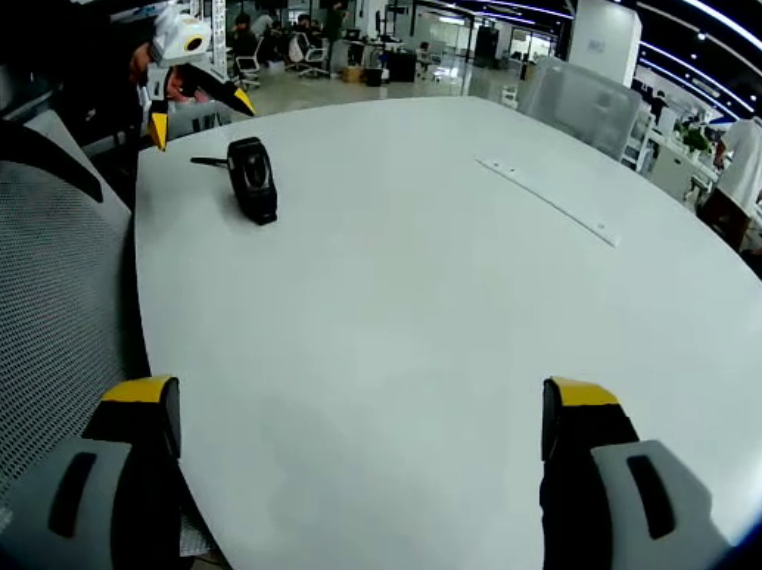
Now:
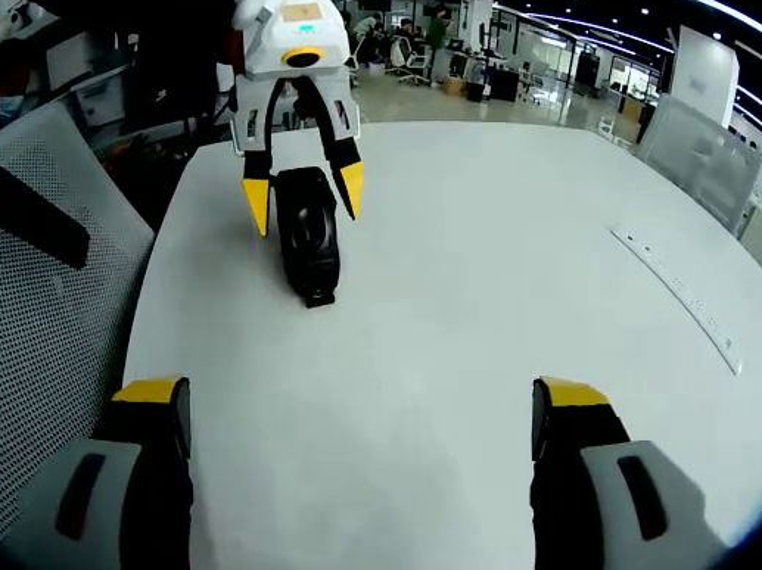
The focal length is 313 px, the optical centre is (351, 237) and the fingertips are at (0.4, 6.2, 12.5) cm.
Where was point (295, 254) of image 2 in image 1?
[247, 191]
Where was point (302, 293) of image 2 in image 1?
[255, 217]
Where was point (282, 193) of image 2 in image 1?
[234, 153]
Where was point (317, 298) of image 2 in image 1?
[266, 217]
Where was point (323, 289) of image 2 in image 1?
[269, 210]
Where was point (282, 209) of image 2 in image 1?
[234, 166]
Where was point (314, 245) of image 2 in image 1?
[259, 183]
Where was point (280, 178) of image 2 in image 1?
[232, 146]
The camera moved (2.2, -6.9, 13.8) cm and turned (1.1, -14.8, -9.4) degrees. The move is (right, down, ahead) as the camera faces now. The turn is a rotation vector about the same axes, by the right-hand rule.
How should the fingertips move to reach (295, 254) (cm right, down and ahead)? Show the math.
Match in image 1: (247, 191)
Lens distortion: small
Corrected for the turn = (247, 191) rotated by (-1.1, 14.8, 9.4) degrees = (339, 190)
Shift in y = 190 - 254 = -64 px
Pixels from centre = 190 - 237 = -47 px
Depth = (focal length × move down - pixels from centre × move ahead) / shift = (313 × (-6.9) - (-47) × 13.8) / (-64) = (-2159.7 - (-648.6)) / (-64) = -1511.1 / (-64) = 23.6 cm
Right of the camera = (x - centre x) × depth / focal length = (295 - 351) × 23.6 / 313 = -4.2 cm
Down from the camera = (y - centre y) × depth / focal length = (254 - 237) × 23.6 / 313 = 1.3 cm
Offset = (right, down, depth) - fingertips = (-4.2, 1.3, 23.6) - (0.4, 6.2, 12.5) = (-4.6, -4.9, 11.1) cm
Would the fingertips close on that exact spot? no
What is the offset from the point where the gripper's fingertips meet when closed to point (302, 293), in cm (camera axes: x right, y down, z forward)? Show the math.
Match in image 1: (255, 217)
Lens distortion: small
Corrected for the turn = (255, 217) rotated by (-1.1, 14.8, 9.4) degrees = (342, 215)
Shift in y = 215 - 293 = -78 px
Pixels from centre = 215 - 237 = -22 px
Depth = (focal length × move down - pixels from centre × move ahead) / shift = (313 × (-6.9) - (-22) × 13.8) / (-78) = (-2159.7 - (-303.6)) / (-78) = -1856.1 / (-78) = 23.8 cm
Right of the camera ≈ -3.8 cm
Down from the camera ≈ 4.4 cm
Offset = (right, down, depth) - fingertips = (-3.8, 4.4, 23.8) - (0.4, 6.2, 12.5) = (-4.2, -1.8, 11.3) cm
Would the fingertips close on that exact spot? no
